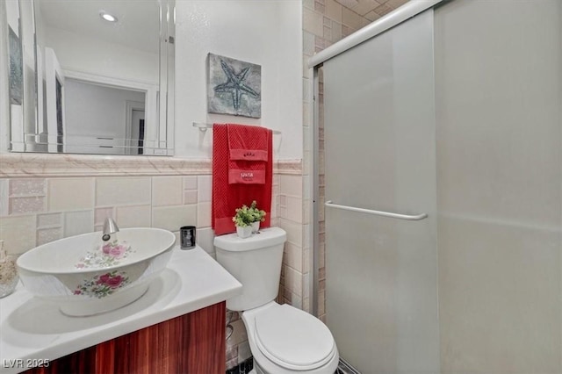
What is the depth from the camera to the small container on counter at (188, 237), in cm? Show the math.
Edges: (187, 225), (187, 249)
Actual size across the line of sight ≈ 12.3 cm
Apparent size = 249 − 225 = 24 px
Focal length ≈ 250 px
Distance from the camera = focal length × actual size ÷ apparent size = 250 × 12.3 ÷ 24 = 128.1 cm
